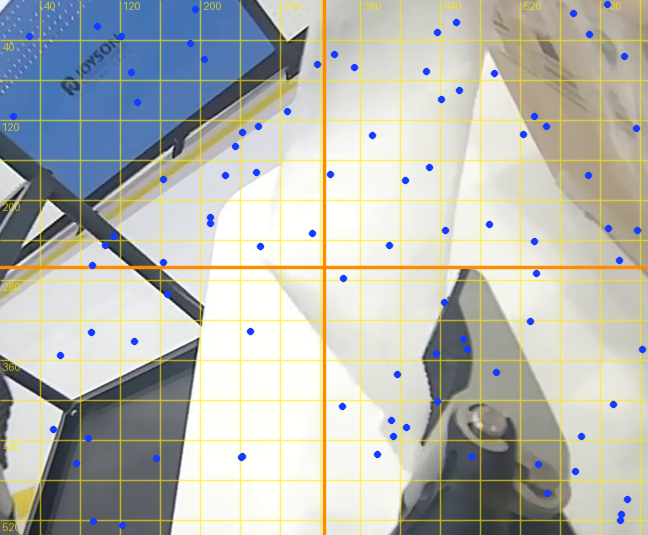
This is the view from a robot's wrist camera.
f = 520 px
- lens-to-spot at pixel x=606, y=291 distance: 27 centimetres
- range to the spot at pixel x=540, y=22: 18 centimetres
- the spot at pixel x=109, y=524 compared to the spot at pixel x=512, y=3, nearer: the spot at pixel x=512, y=3
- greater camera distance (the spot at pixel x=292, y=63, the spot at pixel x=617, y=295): the spot at pixel x=292, y=63
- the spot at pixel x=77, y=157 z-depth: 249 centimetres
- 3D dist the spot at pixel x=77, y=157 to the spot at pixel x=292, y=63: 119 centimetres
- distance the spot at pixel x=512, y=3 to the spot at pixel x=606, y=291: 14 centimetres
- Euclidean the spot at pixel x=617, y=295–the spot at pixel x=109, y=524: 63 centimetres
